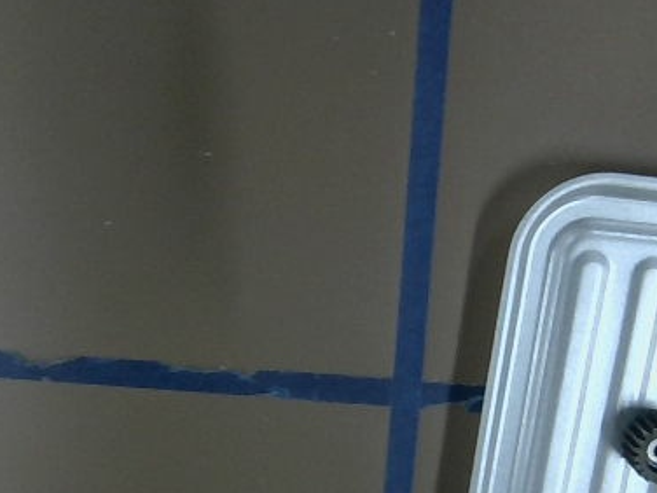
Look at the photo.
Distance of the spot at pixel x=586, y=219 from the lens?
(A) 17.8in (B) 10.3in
B
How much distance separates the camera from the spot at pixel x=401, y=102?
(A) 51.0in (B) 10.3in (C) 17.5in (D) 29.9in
B
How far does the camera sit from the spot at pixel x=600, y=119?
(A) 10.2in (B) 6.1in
A
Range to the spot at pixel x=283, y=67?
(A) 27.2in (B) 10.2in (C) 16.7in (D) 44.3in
B
